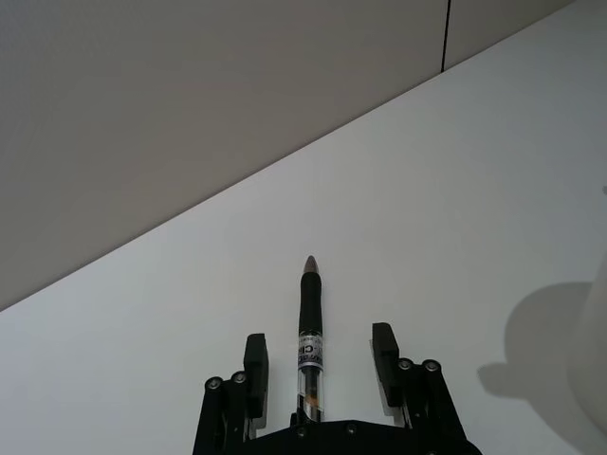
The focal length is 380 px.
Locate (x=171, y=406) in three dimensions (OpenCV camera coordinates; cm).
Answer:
(-6.2, 8.5, 17.1)

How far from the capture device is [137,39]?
209 mm

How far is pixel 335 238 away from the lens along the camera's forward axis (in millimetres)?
238

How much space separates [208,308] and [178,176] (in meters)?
0.10

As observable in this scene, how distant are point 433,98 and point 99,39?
286 millimetres

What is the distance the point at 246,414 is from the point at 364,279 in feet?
0.33

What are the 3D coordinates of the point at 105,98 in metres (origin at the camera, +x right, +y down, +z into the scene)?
(-0.114, -0.071, 0.213)

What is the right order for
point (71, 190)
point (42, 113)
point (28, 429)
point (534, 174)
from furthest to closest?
point (534, 174) → point (71, 190) → point (42, 113) → point (28, 429)

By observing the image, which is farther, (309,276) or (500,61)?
(500,61)

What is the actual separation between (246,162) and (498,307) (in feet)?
0.66

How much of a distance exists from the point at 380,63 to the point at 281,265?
0.23m

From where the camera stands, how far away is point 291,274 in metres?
0.22

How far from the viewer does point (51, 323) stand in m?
0.20

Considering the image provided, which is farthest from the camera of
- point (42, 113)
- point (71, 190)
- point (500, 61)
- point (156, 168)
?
point (500, 61)

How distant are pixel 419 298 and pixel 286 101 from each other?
0.600 ft

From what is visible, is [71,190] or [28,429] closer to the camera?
[28,429]

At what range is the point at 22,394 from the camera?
17.7 cm

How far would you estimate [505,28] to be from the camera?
460 millimetres

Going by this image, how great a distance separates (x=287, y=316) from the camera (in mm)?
201

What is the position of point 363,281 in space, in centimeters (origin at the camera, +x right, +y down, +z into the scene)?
(3.4, 3.4, 21.4)

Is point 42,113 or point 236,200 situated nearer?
point 42,113

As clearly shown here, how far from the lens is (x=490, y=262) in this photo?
0.727 feet

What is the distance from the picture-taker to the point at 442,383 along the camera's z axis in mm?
149
